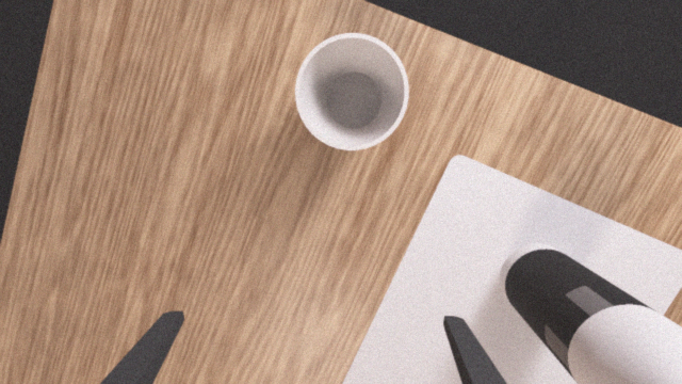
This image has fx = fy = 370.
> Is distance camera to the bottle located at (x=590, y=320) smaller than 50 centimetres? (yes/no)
yes
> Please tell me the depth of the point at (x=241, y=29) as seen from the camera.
33.9 centimetres
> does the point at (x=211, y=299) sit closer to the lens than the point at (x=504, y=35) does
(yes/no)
yes
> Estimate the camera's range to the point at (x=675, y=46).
102.8 centimetres
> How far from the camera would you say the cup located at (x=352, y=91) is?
33.9 centimetres
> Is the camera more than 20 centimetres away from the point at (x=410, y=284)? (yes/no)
yes
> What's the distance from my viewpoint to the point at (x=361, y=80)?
33.7 centimetres
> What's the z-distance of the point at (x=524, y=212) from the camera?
35.4 centimetres
